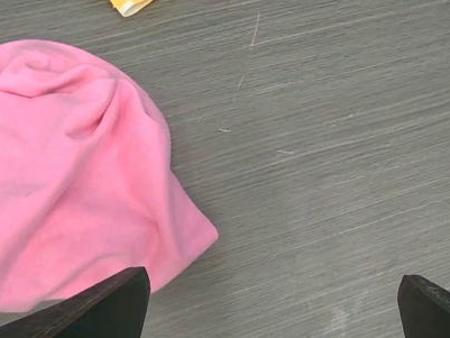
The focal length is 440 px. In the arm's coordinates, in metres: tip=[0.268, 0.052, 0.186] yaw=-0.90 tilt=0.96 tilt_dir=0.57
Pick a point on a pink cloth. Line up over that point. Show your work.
Pink cloth: pixel (48, 189)
Where the gripper would land: (241, 275)
Error right in the image ~ -0.112 m
Error up in the image ~ 0.048 m
Image right, in the arm's axes = (cos(yaw), sin(yaw)) = (cos(-0.90), sin(-0.90)) = (0.622, -0.783)
Image up, in the arm's axes = (-sin(yaw), cos(yaw)) = (0.783, 0.622)
Move = error right * image right + error up * image up = -0.112 * (0.622, -0.783) + 0.048 * (0.783, 0.622) = (-0.032, 0.118) m
Goal = tip + move = (0.268, 0.052) + (-0.032, 0.118) = (0.236, 0.170) m
Distance to move = sqrt((-0.032)**2 + 0.118**2) = 0.122 m
Lined up before the move (within 0.02 m)? 0.122 >= 0.02, so no
